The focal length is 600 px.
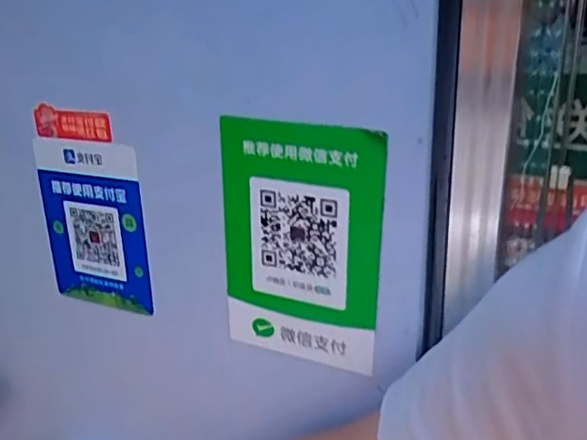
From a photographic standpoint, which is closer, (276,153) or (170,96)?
(170,96)

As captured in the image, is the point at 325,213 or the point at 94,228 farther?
the point at 94,228

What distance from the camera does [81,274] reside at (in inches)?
21.62

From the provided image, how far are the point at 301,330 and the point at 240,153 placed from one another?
141mm

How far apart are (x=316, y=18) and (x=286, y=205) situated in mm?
129

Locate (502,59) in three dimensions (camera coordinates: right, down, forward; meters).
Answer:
(0.116, -0.089, 0.331)

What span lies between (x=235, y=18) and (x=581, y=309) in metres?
0.224

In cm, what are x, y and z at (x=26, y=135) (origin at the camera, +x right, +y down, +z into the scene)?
(-25.3, -8.0, 56.5)

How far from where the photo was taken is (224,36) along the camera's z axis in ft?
1.083

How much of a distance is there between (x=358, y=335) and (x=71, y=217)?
0.921 ft

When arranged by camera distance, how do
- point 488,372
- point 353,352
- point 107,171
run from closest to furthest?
point 488,372, point 353,352, point 107,171

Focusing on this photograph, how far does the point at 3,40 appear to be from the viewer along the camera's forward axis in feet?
1.388

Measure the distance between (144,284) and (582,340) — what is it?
1.221 ft

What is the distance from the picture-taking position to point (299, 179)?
1.369ft

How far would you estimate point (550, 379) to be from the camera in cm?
23.2

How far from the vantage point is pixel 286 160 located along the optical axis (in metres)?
0.417

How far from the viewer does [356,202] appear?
39.9cm

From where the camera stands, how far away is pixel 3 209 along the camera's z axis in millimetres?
650

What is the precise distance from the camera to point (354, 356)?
43.6 centimetres

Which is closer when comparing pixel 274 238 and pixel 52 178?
pixel 274 238

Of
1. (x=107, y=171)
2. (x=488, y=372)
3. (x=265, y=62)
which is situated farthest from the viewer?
(x=107, y=171)

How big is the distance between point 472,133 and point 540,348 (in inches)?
5.97

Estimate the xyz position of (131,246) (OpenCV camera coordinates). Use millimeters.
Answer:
(-139, 23, 512)
